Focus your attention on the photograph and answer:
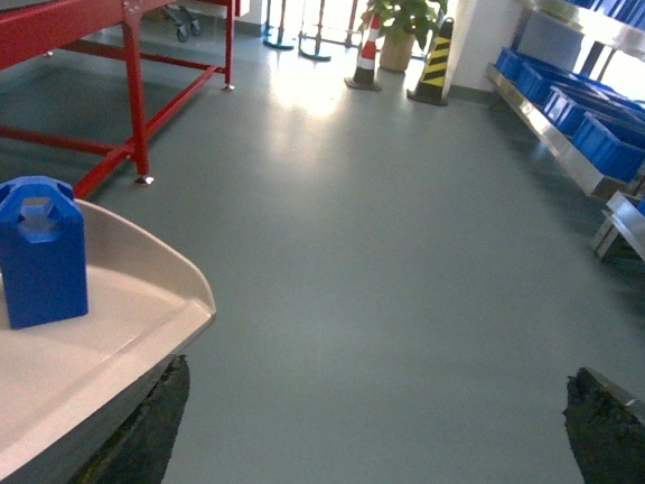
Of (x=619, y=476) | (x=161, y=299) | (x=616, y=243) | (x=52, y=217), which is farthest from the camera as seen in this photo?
(x=616, y=243)

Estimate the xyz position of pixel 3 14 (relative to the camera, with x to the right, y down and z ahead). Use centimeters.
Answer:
(-75.9, -54.5, 107.6)

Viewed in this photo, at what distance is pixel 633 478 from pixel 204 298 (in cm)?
30.0

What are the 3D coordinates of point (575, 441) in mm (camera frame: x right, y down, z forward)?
(49, 39, 87)

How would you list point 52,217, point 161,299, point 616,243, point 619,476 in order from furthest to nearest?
point 616,243 > point 161,299 > point 52,217 > point 619,476

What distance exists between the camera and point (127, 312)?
0.319 m

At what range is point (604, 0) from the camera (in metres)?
2.248

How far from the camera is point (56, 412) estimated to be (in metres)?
0.235

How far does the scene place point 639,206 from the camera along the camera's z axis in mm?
1768

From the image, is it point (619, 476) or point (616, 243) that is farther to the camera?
point (616, 243)

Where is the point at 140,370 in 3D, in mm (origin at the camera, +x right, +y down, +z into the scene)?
(-109, 77, 269)

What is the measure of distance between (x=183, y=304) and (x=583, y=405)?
0.292m

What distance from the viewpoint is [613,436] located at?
3.05 inches

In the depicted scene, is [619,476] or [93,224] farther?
[93,224]

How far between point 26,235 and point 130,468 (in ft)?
0.786

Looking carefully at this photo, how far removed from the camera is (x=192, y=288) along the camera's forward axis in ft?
1.100

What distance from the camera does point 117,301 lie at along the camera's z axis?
32.5 cm

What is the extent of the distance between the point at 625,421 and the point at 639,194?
231.6 centimetres

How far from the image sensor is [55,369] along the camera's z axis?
0.887 feet

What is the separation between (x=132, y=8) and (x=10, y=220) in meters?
1.659

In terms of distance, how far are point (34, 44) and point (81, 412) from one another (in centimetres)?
125.3

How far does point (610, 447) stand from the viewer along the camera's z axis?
0.078m
